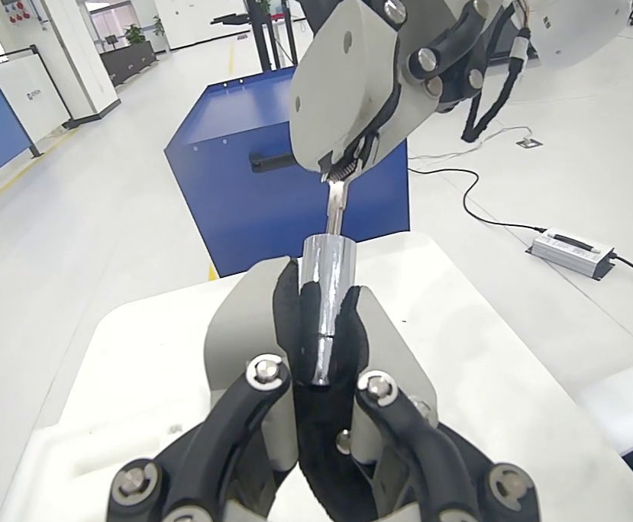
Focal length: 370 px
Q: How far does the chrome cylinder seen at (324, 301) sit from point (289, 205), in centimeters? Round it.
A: Approx. 59cm.
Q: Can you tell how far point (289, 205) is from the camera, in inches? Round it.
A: Approx. 27in.
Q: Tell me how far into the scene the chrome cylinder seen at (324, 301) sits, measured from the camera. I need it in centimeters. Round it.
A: Approx. 12cm.
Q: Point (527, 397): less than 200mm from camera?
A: No.
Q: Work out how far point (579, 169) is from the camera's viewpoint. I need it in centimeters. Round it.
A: Approx. 200cm.
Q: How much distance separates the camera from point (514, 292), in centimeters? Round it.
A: Approx. 134cm.
